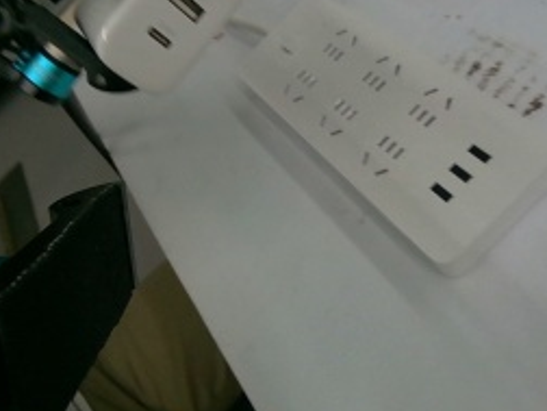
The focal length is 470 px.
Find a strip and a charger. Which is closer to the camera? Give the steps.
Strip: at (400, 129), depth ≈ 27.0 cm
Charger: at (163, 3), depth ≈ 13.6 cm
Compare the depths: 13.6 < 27.0
Closer to the camera: charger
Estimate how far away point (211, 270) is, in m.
0.323
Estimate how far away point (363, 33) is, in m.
0.312
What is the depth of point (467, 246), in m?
0.228
